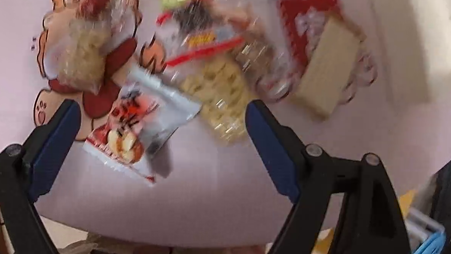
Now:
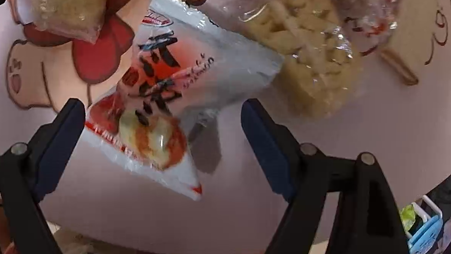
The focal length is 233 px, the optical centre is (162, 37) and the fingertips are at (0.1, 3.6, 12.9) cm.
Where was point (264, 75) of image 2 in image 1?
[188, 115]
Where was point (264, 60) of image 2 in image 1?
[189, 106]
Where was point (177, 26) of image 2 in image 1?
[142, 86]
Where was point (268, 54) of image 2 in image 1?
[191, 103]
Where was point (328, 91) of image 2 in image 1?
[228, 126]
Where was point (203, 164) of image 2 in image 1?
[160, 170]
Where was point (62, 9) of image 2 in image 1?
[77, 73]
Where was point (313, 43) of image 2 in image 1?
[222, 95]
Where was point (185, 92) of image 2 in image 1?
[142, 120]
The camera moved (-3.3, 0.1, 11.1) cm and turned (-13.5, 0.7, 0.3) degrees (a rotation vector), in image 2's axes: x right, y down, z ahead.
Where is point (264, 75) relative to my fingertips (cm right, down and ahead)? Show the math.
Match in image 1: (188, 115)
Lens distortion: too large to triangulate
Depth by eye ~ 11.9 cm
Right of the camera ~ 5.6 cm
Down from the camera ~ 2.1 cm
Offset = (right, down, depth) - fingertips = (5.6, 2.1, 11.9) - (0.1, 3.6, 12.9) = (5.5, -1.5, -1.0) cm
If I closed now, would that point be between the fingertips? no
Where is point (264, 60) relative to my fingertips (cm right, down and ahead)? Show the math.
Match in image 1: (189, 106)
Lens distortion: small
Corrected for the turn = (189, 106) rotated by (13.5, -0.7, -0.3) degrees = (185, 49)
Disparity in x = 185 - 264 = -79 px
Pixels from centre = 185 - 162 = 23 px
Depth = (focal length * move right - pixels from centre * move ahead) / disparity = (233 * (-3.3) - 23 * 11.1) / (-79) = (-768.9 - 255.3) / (-79) = -1024.2 / (-79) = 13.0 cm
Right of the camera ~ 6.0 cm
Down from the camera ~ 1.4 cm
Offset = (right, down, depth) - fingertips = (6.0, 1.4, 13.0) - (0.1, 3.6, 12.9) = (5.9, -2.2, 0.1) cm
If I closed now, would that point be between the fingertips? no
